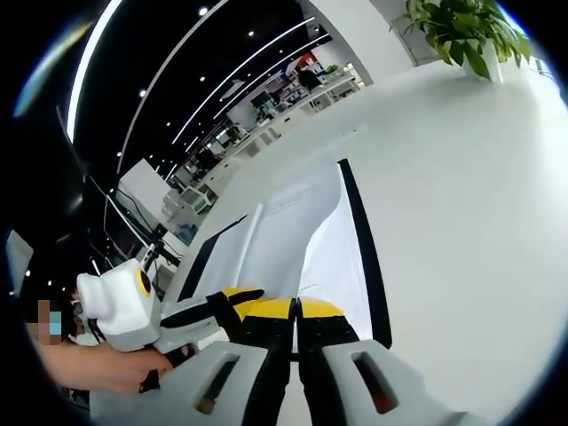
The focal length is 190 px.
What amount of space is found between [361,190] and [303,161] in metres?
0.265

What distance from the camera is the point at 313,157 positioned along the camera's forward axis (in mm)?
453

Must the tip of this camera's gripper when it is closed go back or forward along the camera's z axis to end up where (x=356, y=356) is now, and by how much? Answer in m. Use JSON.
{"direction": "back", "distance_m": 0.072}

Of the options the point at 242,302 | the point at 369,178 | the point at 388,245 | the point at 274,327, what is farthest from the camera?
the point at 369,178

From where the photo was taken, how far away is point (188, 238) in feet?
11.211

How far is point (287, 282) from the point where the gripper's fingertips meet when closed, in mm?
80

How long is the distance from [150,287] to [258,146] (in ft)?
11.301

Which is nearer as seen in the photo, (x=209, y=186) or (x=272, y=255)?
(x=272, y=255)

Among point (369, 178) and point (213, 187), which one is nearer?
point (369, 178)

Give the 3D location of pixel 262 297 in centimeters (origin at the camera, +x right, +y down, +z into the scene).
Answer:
(-3.5, 9.7, 20.8)

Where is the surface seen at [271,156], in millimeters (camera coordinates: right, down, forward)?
(-89, -260, 773)

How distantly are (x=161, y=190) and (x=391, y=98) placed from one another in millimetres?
4835

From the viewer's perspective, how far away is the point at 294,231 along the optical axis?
26.8 cm

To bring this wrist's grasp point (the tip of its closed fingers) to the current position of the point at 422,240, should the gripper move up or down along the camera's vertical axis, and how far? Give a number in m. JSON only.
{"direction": "up", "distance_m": 0.040}

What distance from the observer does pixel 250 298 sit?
8.10 inches

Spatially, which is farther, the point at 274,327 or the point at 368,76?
the point at 368,76

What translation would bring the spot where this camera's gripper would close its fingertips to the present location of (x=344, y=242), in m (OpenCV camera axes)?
(0.052, -0.034, 0.067)

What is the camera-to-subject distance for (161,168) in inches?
170.15

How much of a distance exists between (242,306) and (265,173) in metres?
0.521

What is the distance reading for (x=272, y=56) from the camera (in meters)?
4.307

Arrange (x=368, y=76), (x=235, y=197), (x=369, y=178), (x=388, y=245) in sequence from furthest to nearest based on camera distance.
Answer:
(x=368, y=76)
(x=235, y=197)
(x=369, y=178)
(x=388, y=245)

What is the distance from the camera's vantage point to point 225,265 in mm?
340

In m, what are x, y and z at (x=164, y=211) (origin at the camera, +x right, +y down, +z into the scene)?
(-2.962, -0.125, 3.639)

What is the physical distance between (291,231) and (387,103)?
1.570ft

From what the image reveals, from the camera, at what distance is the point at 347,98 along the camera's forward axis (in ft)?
2.558

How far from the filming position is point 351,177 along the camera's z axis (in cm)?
28.3

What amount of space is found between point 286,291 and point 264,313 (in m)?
0.116
